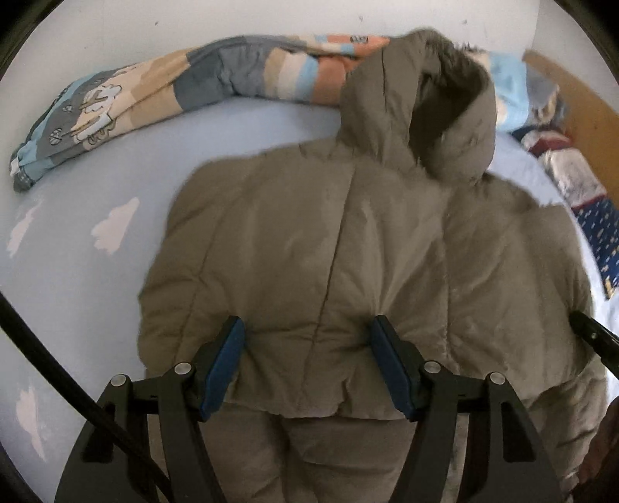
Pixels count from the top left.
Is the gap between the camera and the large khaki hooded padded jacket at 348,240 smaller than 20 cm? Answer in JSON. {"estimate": true}
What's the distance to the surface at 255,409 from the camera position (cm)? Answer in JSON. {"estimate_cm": 10.3}
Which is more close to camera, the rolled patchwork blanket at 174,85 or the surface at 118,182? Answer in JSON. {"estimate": "surface at 118,182"}
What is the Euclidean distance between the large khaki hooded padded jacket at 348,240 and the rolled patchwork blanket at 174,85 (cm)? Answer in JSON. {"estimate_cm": 47.7}
